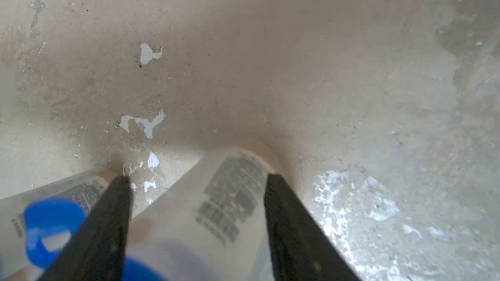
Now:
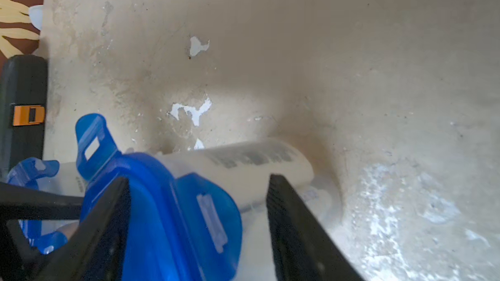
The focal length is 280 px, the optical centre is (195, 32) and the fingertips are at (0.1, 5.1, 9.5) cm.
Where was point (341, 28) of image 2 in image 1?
[297, 41]
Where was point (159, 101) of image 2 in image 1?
[106, 112]
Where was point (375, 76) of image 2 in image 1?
[328, 89]
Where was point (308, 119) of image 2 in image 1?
[266, 130]
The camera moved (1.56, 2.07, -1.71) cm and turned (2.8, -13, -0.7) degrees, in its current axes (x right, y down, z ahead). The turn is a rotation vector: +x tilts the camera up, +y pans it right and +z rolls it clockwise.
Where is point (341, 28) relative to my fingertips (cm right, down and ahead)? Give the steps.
Same point in image 1: (297, 41)
Lens distortion: small
Without the rotation = (297, 41) rotated by (-2.8, 13, 0.7) degrees = (377, 59)
Disparity in x = 377 − 341 = 36 px
Pixels from centre = 377 − 195 = 182 px
Depth = (focal length × move right − pixels from centre × move ahead) / disparity = (280 × 1.56 − 182 × (-1.71)) / 36 = (436.8 − (-311.22)) / 36 = 748.02 / 36 = 20.8 cm
Right of the camera = (x − centre x) × depth / focal length = (341 − 195) × 20.8 / 280 = 10.8 cm
Down from the camera = (y − centre y) × depth / focal length = (28 − 32) × 20.8 / 280 = -0.3 cm
Offset = (right, down, depth) − fingertips = (10.8, -0.3, 20.8) − (0.1, 5.1, 9.5) = (10.7, -5.4, 11.3) cm
Between the fingers? no
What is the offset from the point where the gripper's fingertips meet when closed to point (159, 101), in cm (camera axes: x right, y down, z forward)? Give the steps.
Same point in image 1: (106, 112)
Lens distortion: small
Without the rotation = (106, 112) rotated by (-2.8, 13, 0.7) degrees = (171, 122)
Disparity in y = 122 − 101 = 21 px
Pixels from centre = 122 − 32 = 90 px
Depth = (focal length × move down − pixels from centre × move ahead) / disparity = (280 × 2.07 − 90 × (-1.71)) / 21 = (579.6 − (-153.9)) / 21 = 733.5 / 21 = 34.9 cm
Right of the camera ≈ -4.4 cm
Down from the camera ≈ 8.0 cm
Offset = (right, down, depth) − fingertips = (-4.4, 8.0, 34.9) − (0.1, 5.1, 9.5) = (-4.5, 2.9, 25.4) cm
Between the fingers? no
